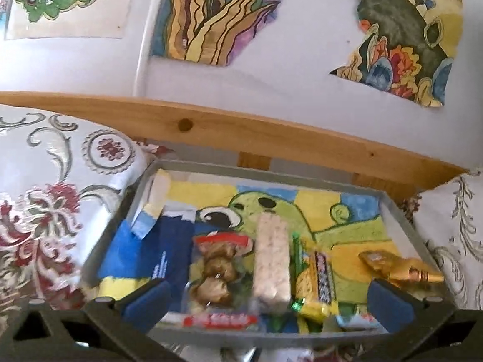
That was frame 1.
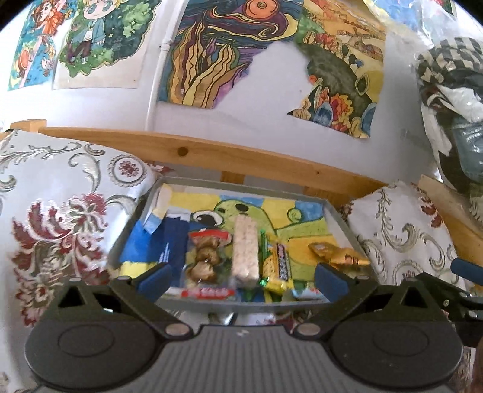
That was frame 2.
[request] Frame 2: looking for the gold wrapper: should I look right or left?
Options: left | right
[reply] right
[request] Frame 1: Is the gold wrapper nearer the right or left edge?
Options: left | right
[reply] right
